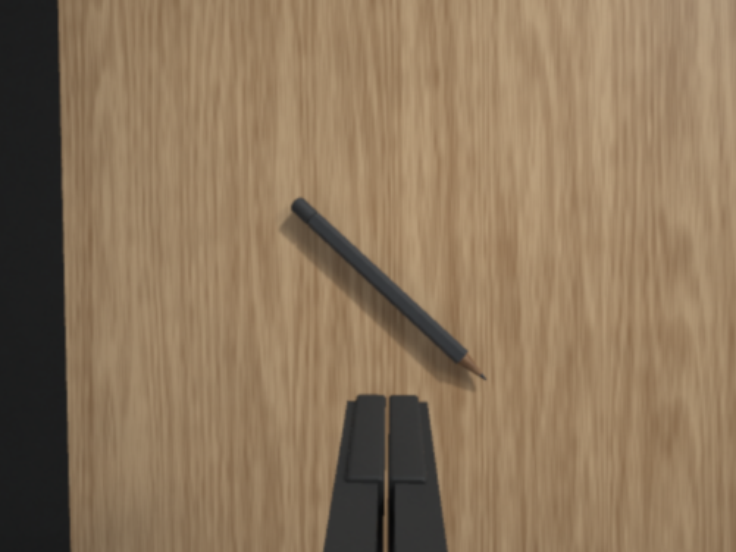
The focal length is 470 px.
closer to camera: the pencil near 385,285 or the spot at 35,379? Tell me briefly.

Should be the pencil near 385,285.

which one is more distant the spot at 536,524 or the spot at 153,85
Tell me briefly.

My answer is the spot at 153,85.

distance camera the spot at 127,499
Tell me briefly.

9.3 in from the camera.

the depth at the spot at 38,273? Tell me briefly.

It's roughly 48.0 in from the lens.

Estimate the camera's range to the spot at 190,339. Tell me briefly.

Approximately 9.1 in.

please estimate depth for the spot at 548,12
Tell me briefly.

8.0 in.

